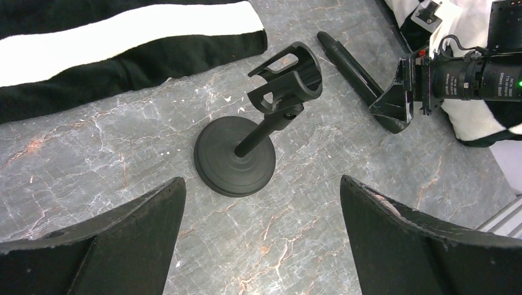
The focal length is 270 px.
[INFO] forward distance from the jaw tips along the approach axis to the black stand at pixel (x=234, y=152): 5.3 inches.
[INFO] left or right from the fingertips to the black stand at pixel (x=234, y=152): Left.
